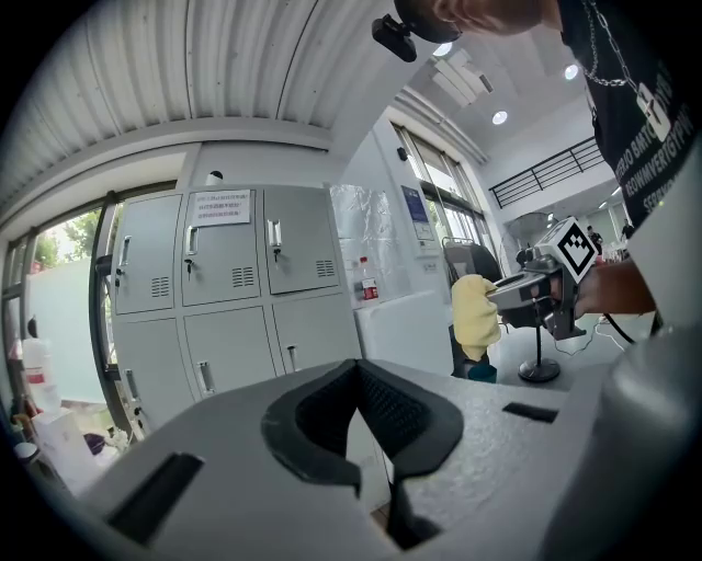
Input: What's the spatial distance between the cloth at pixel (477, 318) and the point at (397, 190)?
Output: 1.86 meters.
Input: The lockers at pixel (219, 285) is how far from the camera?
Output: 0.45 meters.
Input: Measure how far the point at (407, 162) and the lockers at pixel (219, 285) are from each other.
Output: 2.51 meters.
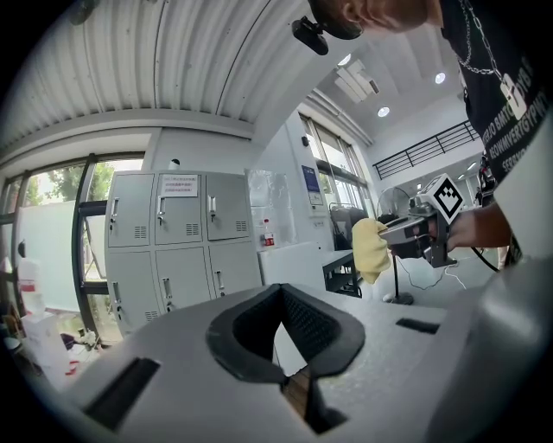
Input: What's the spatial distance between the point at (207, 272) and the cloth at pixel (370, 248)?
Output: 0.76 meters.
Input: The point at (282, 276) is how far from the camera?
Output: 0.83 meters.
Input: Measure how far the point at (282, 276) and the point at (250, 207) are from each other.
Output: 0.52 meters.
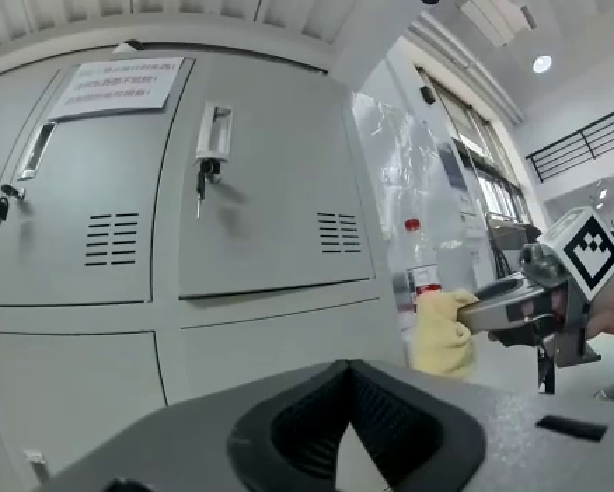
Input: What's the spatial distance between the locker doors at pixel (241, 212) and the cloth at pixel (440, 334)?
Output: 0.26 meters.
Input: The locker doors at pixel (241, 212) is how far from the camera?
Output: 0.26 meters.
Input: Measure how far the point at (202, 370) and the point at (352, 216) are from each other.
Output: 0.29 meters.
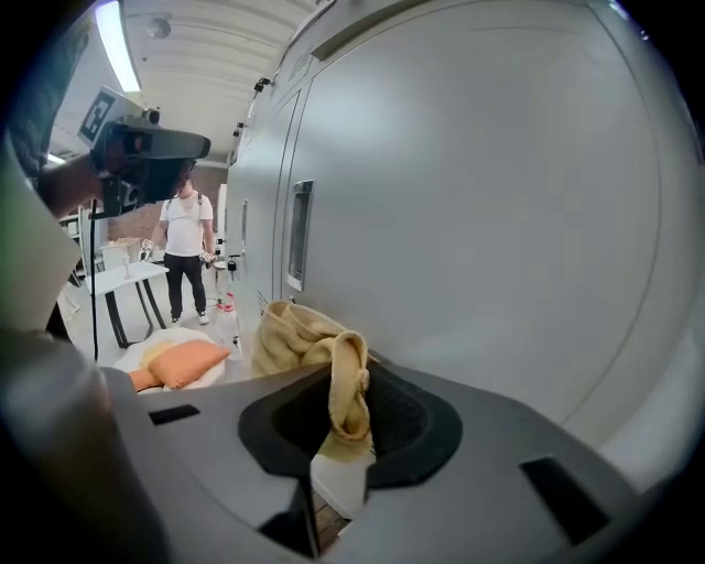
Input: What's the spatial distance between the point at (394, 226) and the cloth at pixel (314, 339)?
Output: 0.09 meters.
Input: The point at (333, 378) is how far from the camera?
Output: 0.09 meters.
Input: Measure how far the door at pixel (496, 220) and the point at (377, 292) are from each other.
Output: 0.07 meters.
